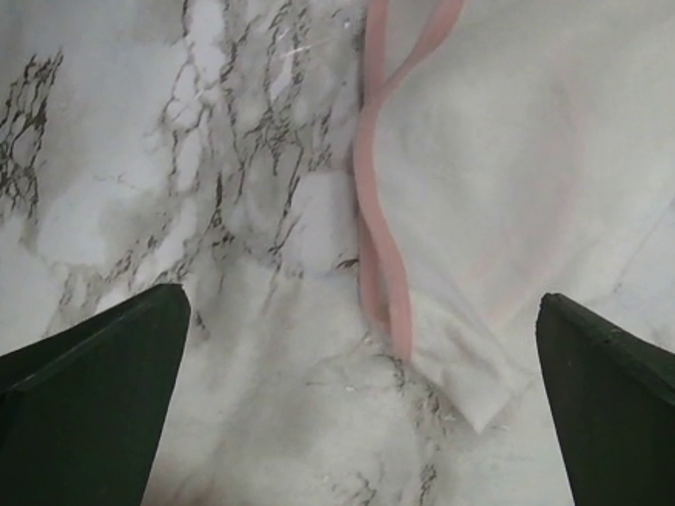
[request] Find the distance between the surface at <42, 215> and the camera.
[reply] Roughly 23.7 centimetres from the viewpoint.
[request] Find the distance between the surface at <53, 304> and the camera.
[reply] Roughly 24.1 centimetres from the viewpoint.
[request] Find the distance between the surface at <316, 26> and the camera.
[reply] Roughly 23.7 centimetres from the viewpoint.
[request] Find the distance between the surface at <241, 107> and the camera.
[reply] Roughly 23.8 centimetres from the viewpoint.
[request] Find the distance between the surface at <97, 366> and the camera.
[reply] Roughly 10.8 centimetres from the viewpoint.
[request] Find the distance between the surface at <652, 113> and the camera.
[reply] Roughly 25.2 centimetres from the viewpoint.
